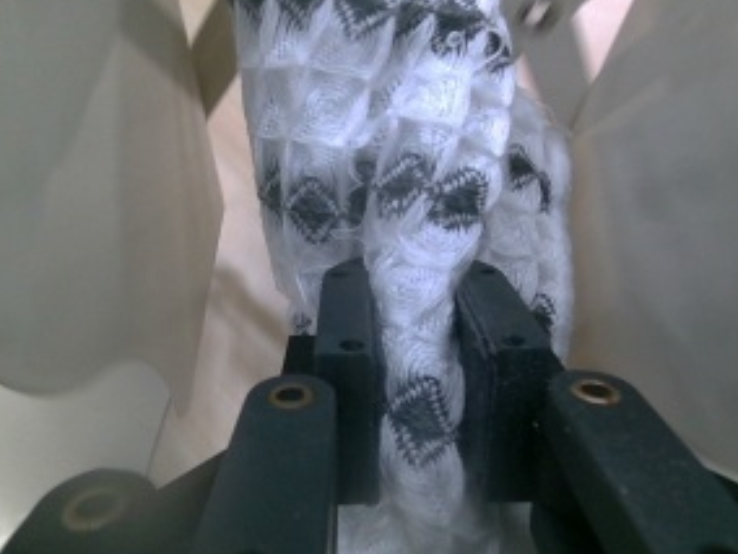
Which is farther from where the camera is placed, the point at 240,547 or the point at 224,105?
the point at 224,105

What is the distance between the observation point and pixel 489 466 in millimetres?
78

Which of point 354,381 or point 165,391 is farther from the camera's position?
point 165,391

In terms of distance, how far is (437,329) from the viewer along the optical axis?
8.7 cm

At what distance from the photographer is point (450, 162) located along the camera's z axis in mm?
93

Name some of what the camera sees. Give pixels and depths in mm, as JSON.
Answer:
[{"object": "cloth", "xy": [393, 128], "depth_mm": 96}]

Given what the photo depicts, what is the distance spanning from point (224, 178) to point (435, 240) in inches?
6.02

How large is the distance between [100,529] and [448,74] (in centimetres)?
8.2

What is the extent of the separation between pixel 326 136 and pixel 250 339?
0.10 m

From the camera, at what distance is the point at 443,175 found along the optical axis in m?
0.09

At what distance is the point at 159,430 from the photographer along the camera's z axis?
16.8cm

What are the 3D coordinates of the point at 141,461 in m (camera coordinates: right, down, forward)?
(-0.066, 0.054, 0.163)

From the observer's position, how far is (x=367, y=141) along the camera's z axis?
0.10 meters

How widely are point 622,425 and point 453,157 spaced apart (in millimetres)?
49

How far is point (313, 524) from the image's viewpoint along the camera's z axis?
1.99 inches

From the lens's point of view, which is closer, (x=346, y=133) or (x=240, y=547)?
(x=240, y=547)

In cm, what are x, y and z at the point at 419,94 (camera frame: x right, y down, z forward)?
(0.9, -3.1, 9.6)

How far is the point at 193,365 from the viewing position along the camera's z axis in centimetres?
17.9
